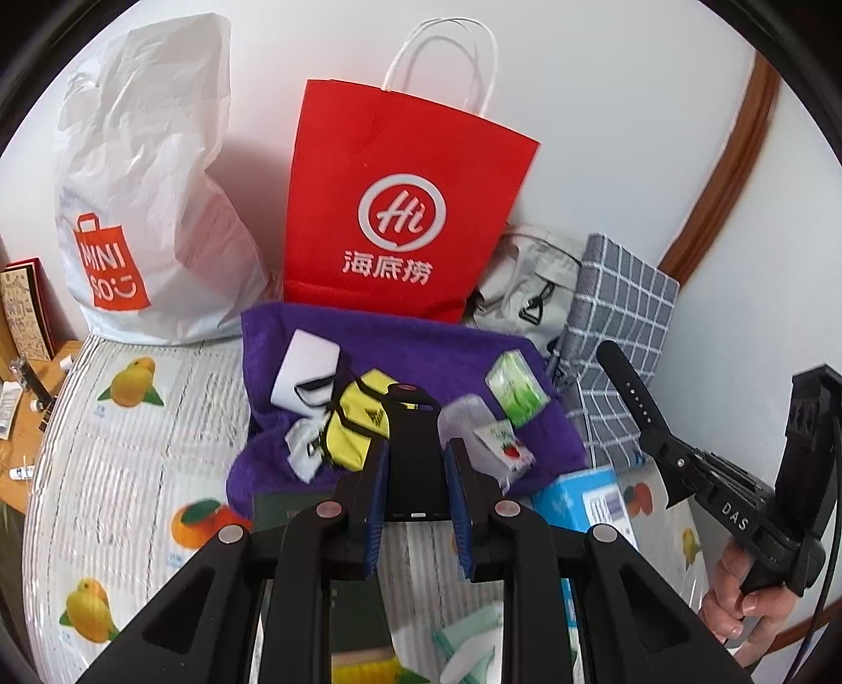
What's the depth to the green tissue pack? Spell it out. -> Three hundred fifty-six millimetres
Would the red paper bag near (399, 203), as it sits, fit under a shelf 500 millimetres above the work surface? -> Yes
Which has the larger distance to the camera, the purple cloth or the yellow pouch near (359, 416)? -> The purple cloth
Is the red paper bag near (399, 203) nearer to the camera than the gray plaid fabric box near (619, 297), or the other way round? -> The red paper bag
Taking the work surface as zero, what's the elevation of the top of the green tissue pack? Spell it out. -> Fifty-three millimetres
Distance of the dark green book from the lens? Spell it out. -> One hundred forty-three millimetres
